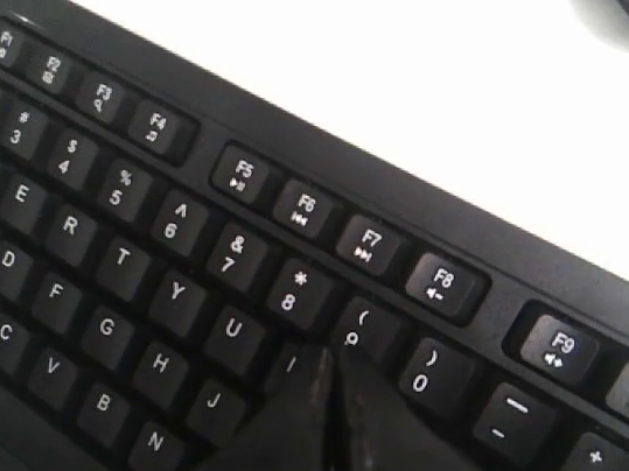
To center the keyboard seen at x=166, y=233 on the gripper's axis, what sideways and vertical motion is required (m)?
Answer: The gripper should go 0.044 m left and 0.025 m up.
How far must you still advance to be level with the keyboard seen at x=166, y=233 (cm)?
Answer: Roughly 4.7 cm.
